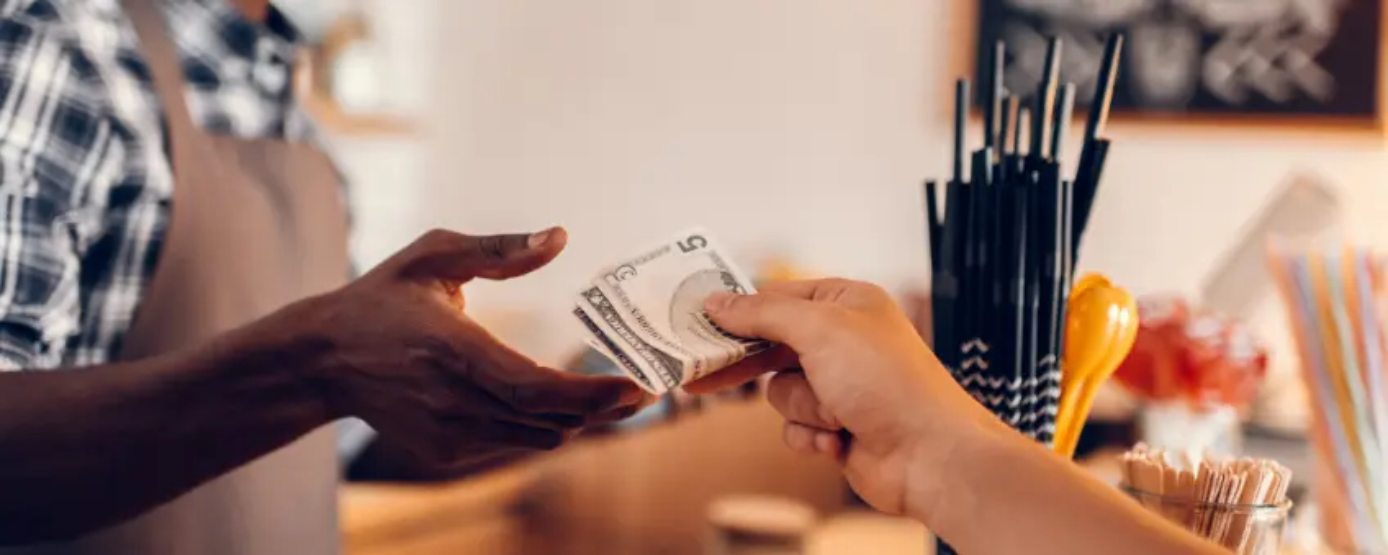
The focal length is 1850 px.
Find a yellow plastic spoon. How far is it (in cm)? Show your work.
Position in the image: (1092, 352)
Edges: (1061, 454), (1112, 285)
Apparent size = sqrt((1112 - 1061)^2 + (454 - 285)^2) = 177 px
True size: about 9.5 cm
Distance = focal length * true size / apparent size = 1850 * 9.5 / 177 = 99.3 cm
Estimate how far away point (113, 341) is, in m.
1.15
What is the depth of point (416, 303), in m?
0.98
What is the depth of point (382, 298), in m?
0.98
